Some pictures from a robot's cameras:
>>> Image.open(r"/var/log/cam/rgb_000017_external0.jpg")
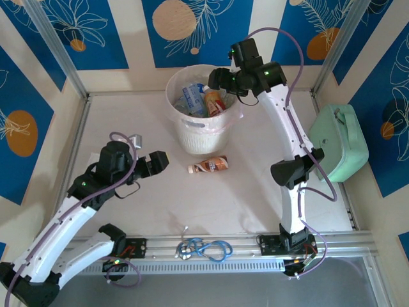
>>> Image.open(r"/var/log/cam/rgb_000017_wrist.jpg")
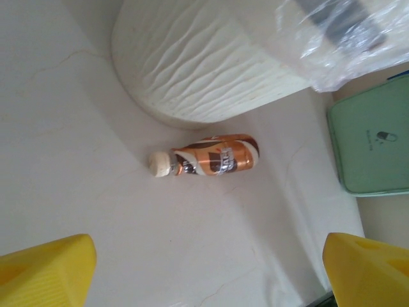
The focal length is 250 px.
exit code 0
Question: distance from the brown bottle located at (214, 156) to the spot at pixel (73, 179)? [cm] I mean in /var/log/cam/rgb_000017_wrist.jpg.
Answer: Roughly 17.5 centimeters.

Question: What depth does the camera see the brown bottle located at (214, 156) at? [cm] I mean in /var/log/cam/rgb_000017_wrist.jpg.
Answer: I'd say 34.5 centimeters.

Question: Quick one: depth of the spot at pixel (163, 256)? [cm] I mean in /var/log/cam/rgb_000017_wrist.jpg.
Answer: Somewhere near 32.1 centimeters.

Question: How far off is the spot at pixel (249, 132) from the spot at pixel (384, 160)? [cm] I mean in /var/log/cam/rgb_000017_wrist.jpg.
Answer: It's about 34.7 centimeters.

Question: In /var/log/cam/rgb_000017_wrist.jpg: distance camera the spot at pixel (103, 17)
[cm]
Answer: The camera is 35.0 centimeters from the spot at pixel (103, 17).

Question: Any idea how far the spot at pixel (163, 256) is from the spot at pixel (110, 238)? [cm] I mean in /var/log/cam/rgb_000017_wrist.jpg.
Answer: 7.3 centimeters or so.

